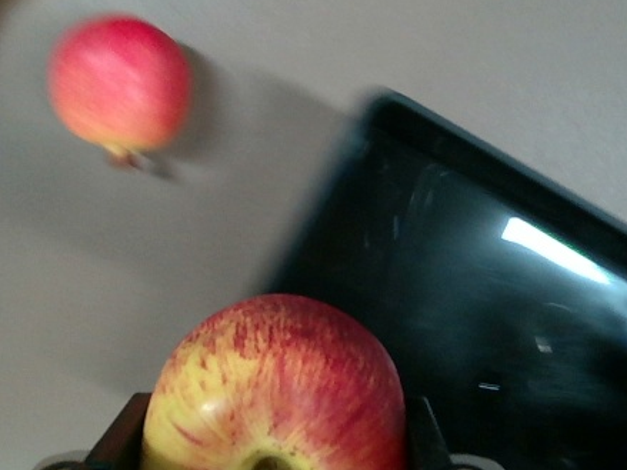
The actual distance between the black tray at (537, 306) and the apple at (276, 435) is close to 28.8 centimeters.
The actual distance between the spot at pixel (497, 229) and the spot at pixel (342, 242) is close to 10.3 centimeters.
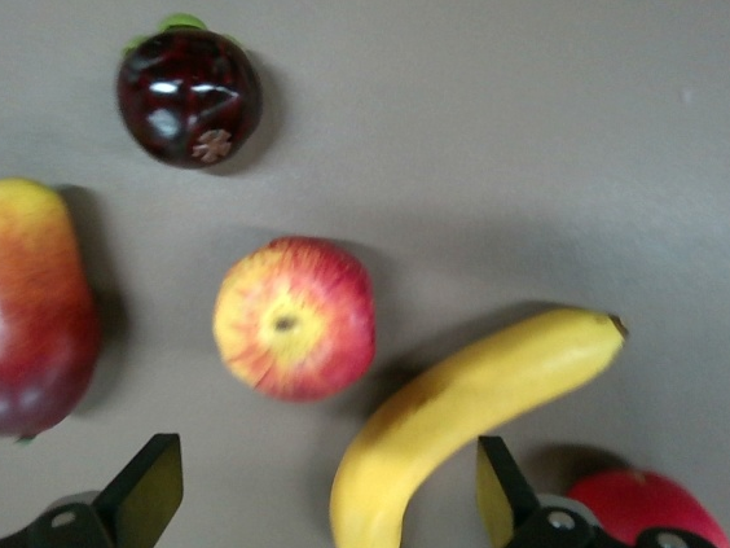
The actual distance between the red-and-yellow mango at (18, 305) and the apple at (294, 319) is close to 12.1 centimeters.
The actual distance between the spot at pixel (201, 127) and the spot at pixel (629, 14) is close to 21.0 centimeters.
